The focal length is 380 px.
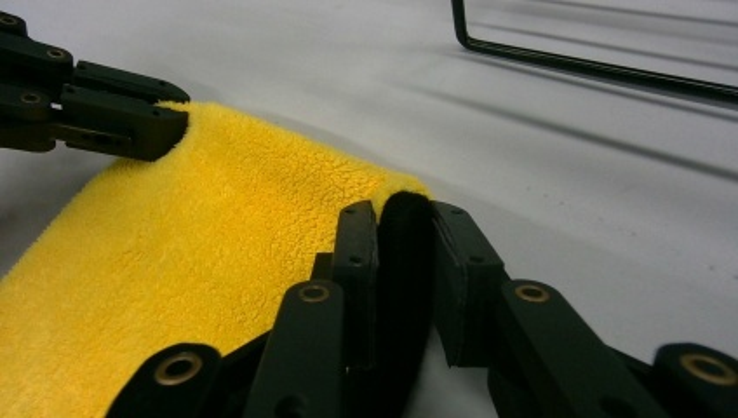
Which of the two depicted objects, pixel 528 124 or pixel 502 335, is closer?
pixel 502 335

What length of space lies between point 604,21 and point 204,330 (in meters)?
0.165

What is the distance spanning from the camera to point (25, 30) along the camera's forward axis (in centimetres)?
15.1

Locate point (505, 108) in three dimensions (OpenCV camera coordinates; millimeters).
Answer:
(48, -35, 131)

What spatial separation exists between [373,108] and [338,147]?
0.82 inches

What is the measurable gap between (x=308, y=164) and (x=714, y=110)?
0.119 meters

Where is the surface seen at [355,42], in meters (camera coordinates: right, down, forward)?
(-0.006, -0.074, 0.168)

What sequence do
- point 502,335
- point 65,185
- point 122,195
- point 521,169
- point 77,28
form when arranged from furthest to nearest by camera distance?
point 77,28 > point 65,185 > point 122,195 > point 521,169 > point 502,335

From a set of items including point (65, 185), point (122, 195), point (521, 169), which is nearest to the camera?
point (521, 169)

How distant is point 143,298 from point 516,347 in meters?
0.095

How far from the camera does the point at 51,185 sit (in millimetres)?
185

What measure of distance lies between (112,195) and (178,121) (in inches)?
1.54

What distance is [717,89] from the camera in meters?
0.111

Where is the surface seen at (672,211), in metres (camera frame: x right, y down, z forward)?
(0.082, 0.001, 0.101)

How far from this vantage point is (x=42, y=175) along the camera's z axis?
0.628ft

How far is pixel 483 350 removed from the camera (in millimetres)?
72

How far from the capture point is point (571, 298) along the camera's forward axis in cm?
9.8

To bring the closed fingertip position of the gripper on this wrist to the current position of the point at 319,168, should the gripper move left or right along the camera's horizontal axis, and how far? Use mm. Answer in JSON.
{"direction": "left", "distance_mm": 22}

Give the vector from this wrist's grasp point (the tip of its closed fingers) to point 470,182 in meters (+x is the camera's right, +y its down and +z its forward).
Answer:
(0.024, -0.015, 0.009)

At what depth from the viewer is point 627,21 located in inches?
5.23

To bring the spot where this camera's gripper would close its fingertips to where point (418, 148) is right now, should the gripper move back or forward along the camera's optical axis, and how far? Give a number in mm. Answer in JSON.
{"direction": "forward", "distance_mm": 21}

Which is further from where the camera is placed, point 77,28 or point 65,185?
point 77,28

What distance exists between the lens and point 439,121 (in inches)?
5.36

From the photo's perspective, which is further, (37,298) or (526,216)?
(37,298)

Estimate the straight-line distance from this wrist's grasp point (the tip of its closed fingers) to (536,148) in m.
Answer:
0.052

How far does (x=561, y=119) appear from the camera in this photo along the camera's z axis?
12.3cm

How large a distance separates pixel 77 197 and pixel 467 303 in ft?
0.527
